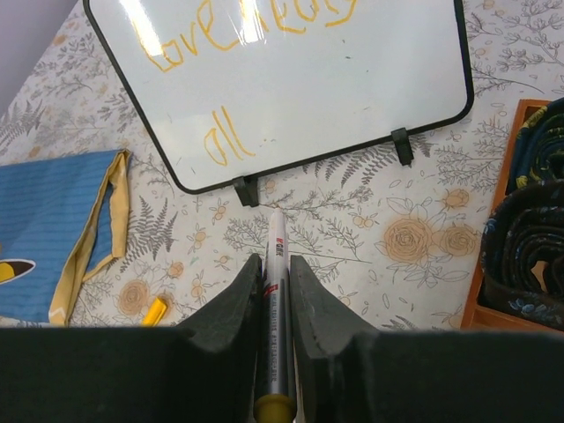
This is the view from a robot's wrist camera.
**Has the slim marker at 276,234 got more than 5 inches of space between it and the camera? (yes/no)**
yes

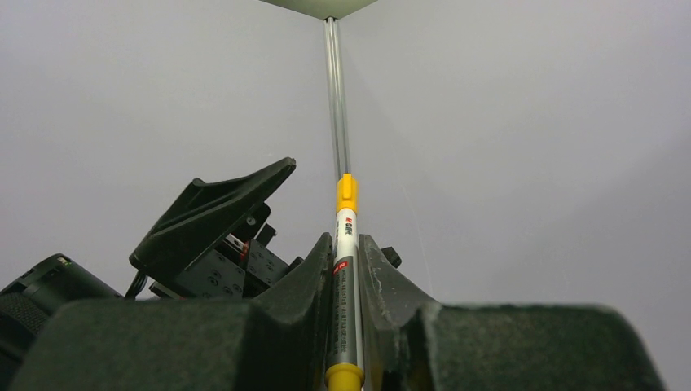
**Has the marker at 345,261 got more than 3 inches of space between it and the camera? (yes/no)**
yes

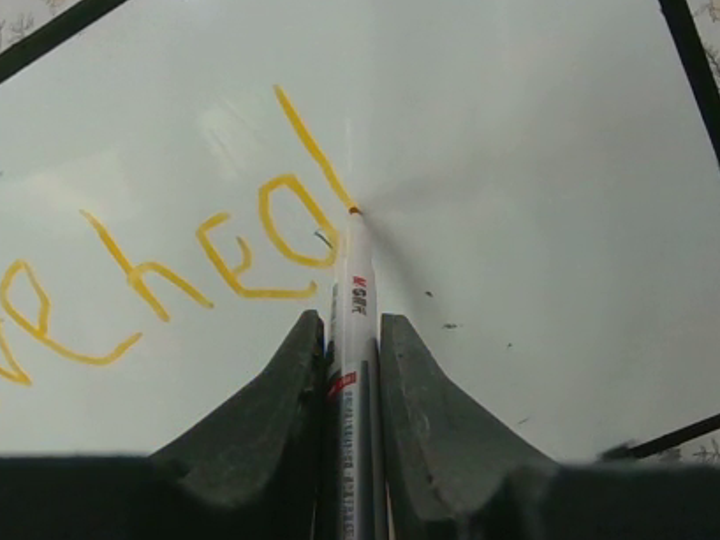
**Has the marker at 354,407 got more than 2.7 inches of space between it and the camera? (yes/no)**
yes

